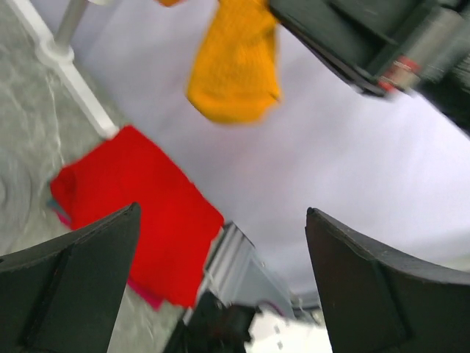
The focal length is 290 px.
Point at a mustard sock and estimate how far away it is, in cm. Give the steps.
Location: (232, 87)
Edge pixels: (195, 61), (274, 61)
Size in pixels = 274 - 195 = 79 px
True size ~ 5.3 cm
Depth = focal length * true size / size in pixels = 290 * 5.3 / 79 = 19.5 cm
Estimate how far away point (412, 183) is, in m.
0.53
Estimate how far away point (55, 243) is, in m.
0.09
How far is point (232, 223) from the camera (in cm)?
72.0
